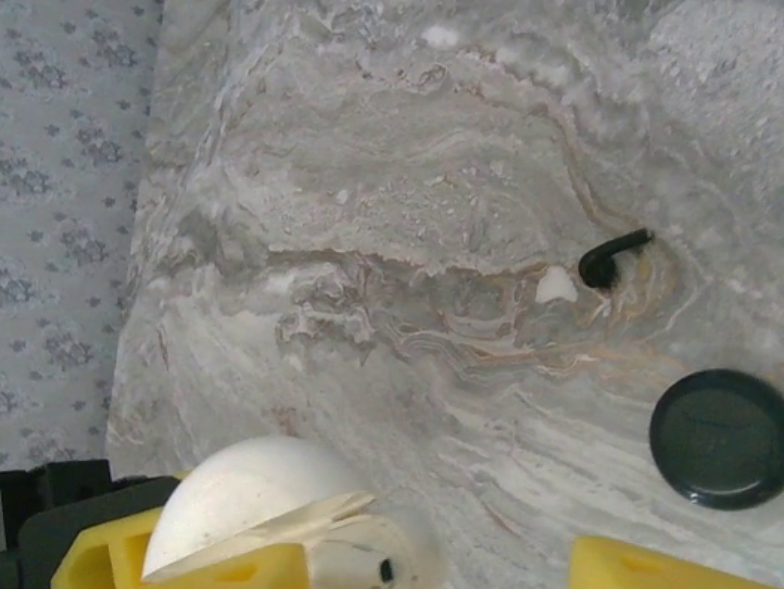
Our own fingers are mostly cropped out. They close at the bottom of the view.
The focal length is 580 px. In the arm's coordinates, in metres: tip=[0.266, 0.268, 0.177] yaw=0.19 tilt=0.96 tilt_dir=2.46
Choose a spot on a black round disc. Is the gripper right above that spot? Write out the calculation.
Black round disc: at (723, 433)
Spot straight below the gripper: (742, 516)
Gap right in the image ≈ 0.003 m
Gap up in the image ≈ 0.029 m
Image right, in the arm's axes = (cos(yaw), sin(yaw)) = (cos(0.19), sin(0.19)) = (0.982, 0.189)
Image up, in the arm's axes = (-sin(yaw), cos(yaw)) = (-0.189, 0.982)
Move = gap right * image right + gap up * image up = 0.003 * (0.982, 0.189) + 0.029 * (-0.189, 0.982) = (-0.003, 0.029) m
Target = tip + move = (0.266, 0.268) + (-0.003, 0.029) = (0.263, 0.297) m
Length of the move = sqrt((-0.003)^2 + 0.029^2) = 0.029 m
Lined up (within 0.02 m)? 0.029 >= 0.02, so no
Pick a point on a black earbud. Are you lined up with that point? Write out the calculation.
Black earbud: at (598, 269)
Spot straight below the gripper: (742, 516)
Gap right in the image ≈ -0.041 m
Gap up in the image ≈ 0.103 m
Image right, in the arm's axes = (cos(yaw), sin(yaw)) = (cos(0.19), sin(0.19)) = (0.982, 0.189)
Image up, in the arm's axes = (-sin(yaw), cos(yaw)) = (-0.189, 0.982)
Move = gap right * image right + gap up * image up = -0.041 * (0.982, 0.189) + 0.103 * (-0.189, 0.982) = (-0.060, 0.093) m
Target = tip + move = (0.266, 0.268) + (-0.060, 0.093) = (0.206, 0.361) m
Length of the move = sqrt((-0.060)^2 + 0.093^2) = 0.111 m
Lined up (within 0.02 m)? 0.111 >= 0.02, so no
